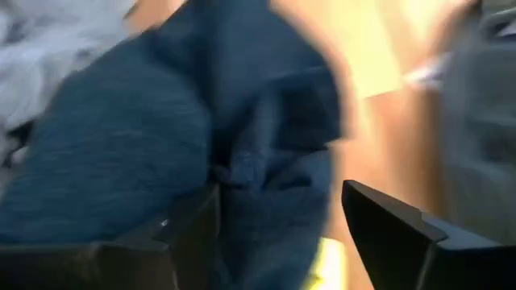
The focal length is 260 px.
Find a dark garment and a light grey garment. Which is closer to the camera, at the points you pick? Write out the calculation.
Dark garment: at (208, 96), depth ≈ 9.9 cm
Light grey garment: at (58, 32), depth ≈ 18.5 cm
Compare the depths: 9.9 < 18.5
Answer: dark garment
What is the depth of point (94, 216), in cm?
8.3
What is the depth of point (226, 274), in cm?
9.4
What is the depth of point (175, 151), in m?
0.091
